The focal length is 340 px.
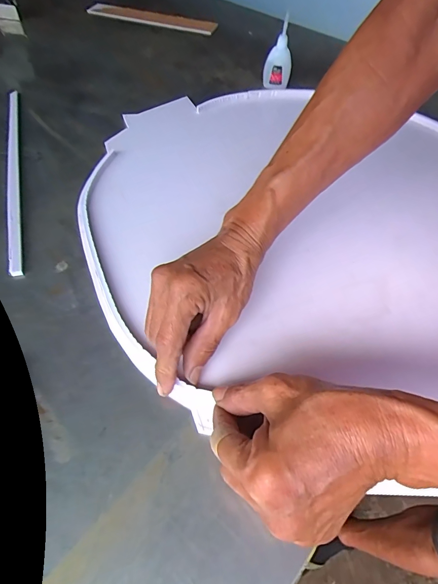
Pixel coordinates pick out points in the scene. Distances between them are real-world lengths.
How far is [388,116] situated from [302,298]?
0.174 m

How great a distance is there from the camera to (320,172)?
0.934 ft

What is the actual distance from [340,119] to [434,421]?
0.221m

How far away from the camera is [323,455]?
195mm

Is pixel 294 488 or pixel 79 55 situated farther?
pixel 79 55

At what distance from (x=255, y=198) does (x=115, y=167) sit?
0.830 ft

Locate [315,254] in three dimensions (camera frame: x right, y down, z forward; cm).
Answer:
(10.5, -4.1, 38.0)

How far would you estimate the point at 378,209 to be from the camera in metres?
0.427

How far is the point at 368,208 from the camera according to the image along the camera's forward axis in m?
0.425

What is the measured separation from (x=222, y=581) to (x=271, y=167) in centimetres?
30.0

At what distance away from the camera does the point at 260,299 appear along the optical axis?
1.108 ft

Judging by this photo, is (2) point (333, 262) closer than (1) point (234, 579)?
No

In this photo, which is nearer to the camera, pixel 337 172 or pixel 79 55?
pixel 337 172

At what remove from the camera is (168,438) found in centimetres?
27.8

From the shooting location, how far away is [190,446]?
276mm

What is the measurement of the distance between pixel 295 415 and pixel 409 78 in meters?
0.265

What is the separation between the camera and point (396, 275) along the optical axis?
1.228 ft

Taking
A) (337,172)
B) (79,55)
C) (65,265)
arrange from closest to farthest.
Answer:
1. (337,172)
2. (65,265)
3. (79,55)

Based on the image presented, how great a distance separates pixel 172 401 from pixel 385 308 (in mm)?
226

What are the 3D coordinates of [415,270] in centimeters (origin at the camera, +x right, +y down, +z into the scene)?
(21.4, -2.3, 37.9)

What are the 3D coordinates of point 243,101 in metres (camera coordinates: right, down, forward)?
(0.040, -0.315, 0.555)

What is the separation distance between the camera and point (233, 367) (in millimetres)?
304

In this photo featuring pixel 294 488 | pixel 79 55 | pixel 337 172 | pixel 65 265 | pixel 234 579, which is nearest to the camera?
pixel 294 488
